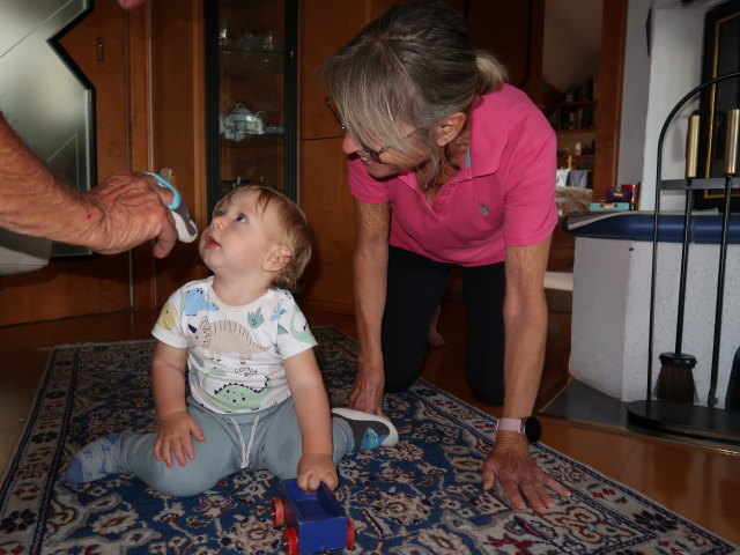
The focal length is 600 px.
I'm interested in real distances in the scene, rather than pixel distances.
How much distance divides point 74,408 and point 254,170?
1.65 metres

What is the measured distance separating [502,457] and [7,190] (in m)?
0.86

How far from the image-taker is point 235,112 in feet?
9.00

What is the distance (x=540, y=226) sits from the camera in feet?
3.60

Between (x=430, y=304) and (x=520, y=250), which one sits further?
(x=430, y=304)

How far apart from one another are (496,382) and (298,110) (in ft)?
5.67

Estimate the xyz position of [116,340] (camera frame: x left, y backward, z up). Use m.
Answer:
(0.92, -2.18, -0.23)

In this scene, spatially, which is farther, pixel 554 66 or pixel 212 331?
pixel 554 66

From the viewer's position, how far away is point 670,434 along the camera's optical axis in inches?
52.2

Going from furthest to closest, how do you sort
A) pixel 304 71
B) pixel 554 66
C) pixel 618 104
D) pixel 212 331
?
pixel 554 66 > pixel 304 71 > pixel 618 104 > pixel 212 331

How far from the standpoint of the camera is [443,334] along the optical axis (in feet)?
7.88

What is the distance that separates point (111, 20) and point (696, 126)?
237cm

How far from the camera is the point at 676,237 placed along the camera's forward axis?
4.90ft

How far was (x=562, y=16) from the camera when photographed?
6496mm

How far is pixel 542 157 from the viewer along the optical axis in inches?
42.9

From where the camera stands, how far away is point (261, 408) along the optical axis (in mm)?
1080

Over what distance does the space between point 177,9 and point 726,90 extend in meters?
2.20

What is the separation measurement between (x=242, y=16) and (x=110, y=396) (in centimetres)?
192

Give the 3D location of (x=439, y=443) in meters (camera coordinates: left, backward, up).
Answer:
(-0.15, -1.26, -0.35)

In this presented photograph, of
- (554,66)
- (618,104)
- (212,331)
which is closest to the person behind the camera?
(212,331)

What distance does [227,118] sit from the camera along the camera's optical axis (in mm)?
2732

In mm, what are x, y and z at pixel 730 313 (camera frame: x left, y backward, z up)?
(-890, -1488, -90)

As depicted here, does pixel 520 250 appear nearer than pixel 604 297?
Yes
